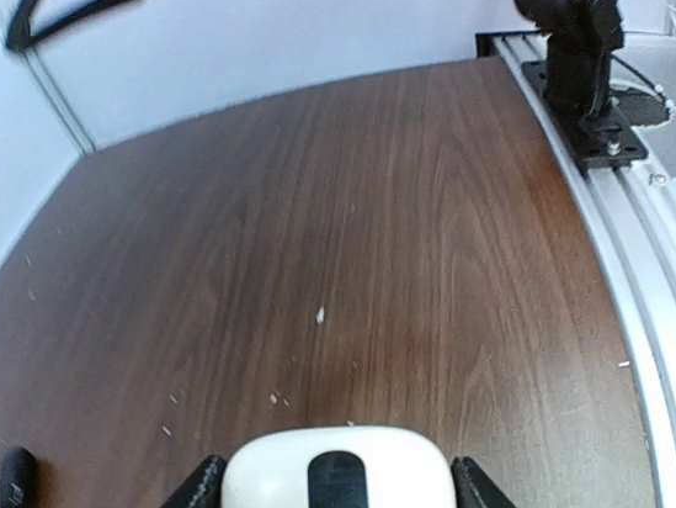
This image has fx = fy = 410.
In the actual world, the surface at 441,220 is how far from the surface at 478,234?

Around 3.1 centimetres

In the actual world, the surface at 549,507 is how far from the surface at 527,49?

Around 50.5 centimetres

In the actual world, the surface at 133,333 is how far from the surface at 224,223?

Around 12.5 centimetres

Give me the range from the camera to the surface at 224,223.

Around 36.0 centimetres

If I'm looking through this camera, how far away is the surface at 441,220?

Around 29.1 centimetres

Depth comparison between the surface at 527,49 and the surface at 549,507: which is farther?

The surface at 527,49

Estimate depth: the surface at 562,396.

Around 18.4 centimetres

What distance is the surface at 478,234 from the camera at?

Around 27.2 centimetres

